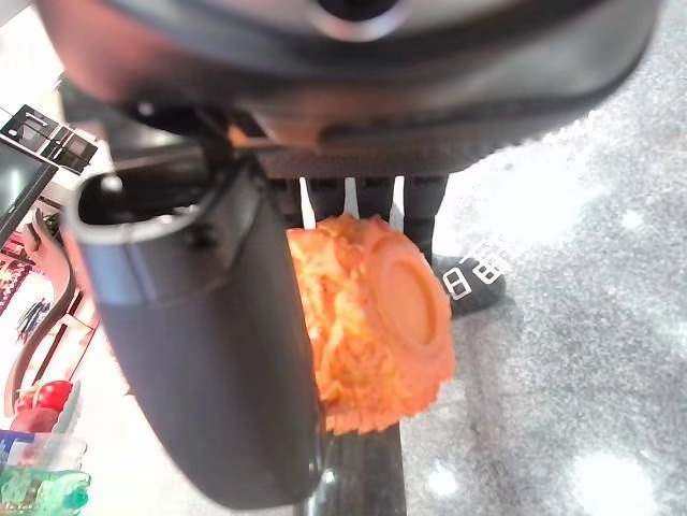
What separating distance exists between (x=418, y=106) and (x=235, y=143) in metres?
0.028

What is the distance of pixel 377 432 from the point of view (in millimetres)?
127

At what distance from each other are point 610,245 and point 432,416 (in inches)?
3.63

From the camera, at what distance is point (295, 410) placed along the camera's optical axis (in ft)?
0.216

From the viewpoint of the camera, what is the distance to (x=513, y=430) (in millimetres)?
108

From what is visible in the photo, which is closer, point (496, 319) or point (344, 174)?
point (344, 174)

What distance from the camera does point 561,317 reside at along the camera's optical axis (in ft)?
0.380

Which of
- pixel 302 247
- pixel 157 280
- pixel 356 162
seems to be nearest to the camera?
pixel 157 280

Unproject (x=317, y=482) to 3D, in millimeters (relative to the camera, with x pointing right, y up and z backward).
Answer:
(-6, -51, -78)

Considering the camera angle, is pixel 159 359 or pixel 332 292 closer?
pixel 159 359

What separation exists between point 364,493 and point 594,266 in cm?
11.9

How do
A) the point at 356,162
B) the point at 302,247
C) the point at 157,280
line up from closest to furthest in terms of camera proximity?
1. the point at 157,280
2. the point at 356,162
3. the point at 302,247

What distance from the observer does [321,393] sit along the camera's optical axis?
8.3 cm

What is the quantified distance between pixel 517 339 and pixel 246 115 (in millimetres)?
119

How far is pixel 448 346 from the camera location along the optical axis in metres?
0.112

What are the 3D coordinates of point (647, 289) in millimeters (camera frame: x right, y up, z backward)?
(102, -7, -106)

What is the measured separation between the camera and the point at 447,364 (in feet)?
0.354

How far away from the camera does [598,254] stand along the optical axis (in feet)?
0.390

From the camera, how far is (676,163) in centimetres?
12.0

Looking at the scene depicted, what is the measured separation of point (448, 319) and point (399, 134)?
0.262ft

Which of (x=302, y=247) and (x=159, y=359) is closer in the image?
(x=159, y=359)

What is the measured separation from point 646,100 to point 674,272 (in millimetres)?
90

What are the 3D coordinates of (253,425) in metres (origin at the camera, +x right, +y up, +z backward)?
(-0.016, -0.028, -0.058)
